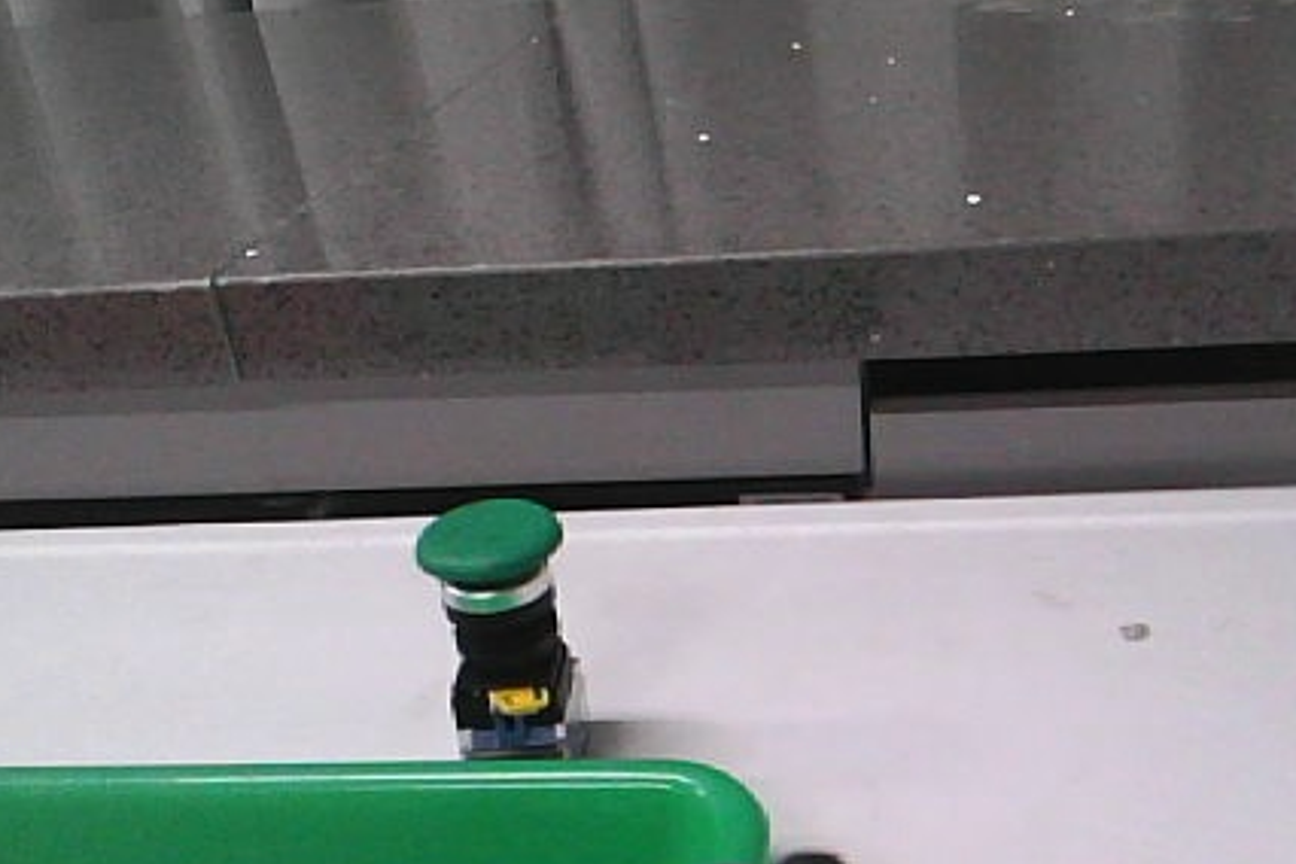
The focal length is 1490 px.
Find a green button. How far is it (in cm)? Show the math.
Location: (491, 543)
Edge pixels: (418, 544), (558, 544)
Size in pixels = 558 - 418 = 140 px
True size ≈ 3.6 cm
Depth = focal length * true size / size in pixels = 1490 * 3.6 / 140 = 38.3 cm
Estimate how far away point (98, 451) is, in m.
0.58
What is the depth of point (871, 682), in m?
0.45
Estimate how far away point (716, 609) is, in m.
0.50
